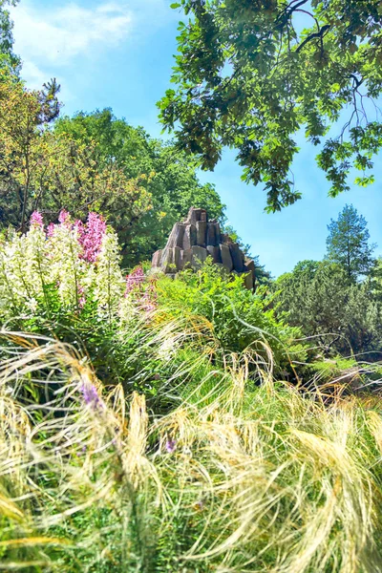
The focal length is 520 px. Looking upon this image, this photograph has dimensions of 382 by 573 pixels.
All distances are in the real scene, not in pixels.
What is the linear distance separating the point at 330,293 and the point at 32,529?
69.8 feet

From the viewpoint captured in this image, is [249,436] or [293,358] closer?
[249,436]

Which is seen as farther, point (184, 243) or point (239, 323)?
point (184, 243)

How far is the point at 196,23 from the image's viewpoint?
7.94 m

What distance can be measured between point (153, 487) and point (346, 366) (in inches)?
224

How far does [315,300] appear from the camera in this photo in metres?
21.9

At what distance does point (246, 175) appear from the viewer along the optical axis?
1030 cm

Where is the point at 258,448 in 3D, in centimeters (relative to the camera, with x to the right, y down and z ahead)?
(28, 67, 216)

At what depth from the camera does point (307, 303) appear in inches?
861

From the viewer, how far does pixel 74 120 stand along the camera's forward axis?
30156 millimetres

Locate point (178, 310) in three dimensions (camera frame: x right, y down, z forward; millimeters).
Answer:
(-123, 232, 4980)

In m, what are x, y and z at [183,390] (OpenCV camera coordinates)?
(-0.05, 0.69, 3.46)

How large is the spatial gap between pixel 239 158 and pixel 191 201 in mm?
19311

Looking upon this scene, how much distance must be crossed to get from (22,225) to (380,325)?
1595 cm

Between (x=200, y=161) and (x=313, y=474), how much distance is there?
7481 mm

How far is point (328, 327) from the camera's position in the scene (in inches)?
864

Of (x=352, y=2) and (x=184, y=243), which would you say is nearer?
(x=352, y=2)

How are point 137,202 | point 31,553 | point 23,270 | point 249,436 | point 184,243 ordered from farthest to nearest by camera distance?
point 137,202 > point 184,243 > point 23,270 > point 249,436 > point 31,553

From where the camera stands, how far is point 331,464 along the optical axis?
196 centimetres

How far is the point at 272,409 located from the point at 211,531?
4.00ft

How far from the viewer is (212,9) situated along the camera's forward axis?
817 cm

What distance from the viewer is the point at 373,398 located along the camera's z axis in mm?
4914

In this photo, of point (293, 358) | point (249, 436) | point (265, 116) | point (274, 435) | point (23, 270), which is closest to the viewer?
point (249, 436)
